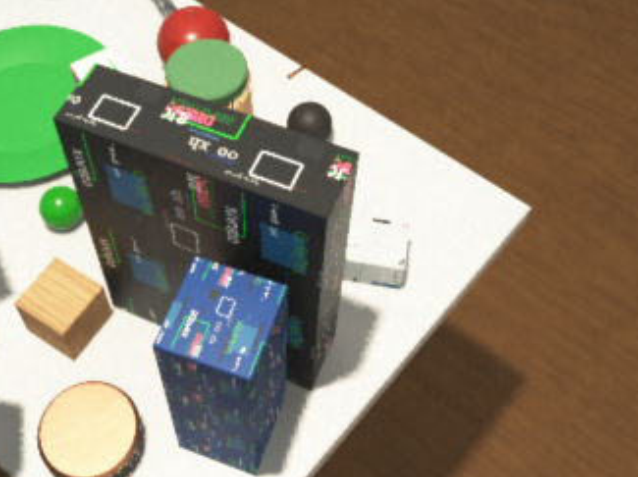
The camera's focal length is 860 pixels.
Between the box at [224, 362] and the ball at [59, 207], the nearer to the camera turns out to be the box.
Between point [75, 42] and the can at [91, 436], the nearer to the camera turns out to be the can at [91, 436].
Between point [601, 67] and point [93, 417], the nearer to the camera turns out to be point [93, 417].
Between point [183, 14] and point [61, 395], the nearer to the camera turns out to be point [61, 395].
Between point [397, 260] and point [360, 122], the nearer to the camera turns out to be point [397, 260].
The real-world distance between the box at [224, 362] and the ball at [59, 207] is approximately 33 centimetres.
